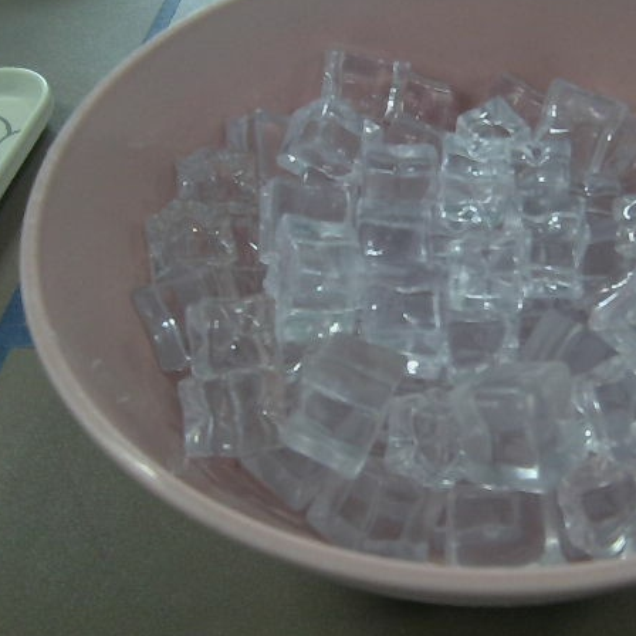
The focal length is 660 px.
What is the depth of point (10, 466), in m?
0.214
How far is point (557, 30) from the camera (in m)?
0.219
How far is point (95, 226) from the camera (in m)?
0.166
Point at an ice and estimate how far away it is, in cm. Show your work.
Pixel: (349, 378)
Opposite edges: (315, 458), (365, 343)
Size in pixels = √((365 − 315)² + (458 − 343)²) = 125 px
Actual size ≈ 3.0 cm
Depth = focal length × actual size ÷ size in pixels = 660 × 3.0 ÷ 125 = 15.8 cm
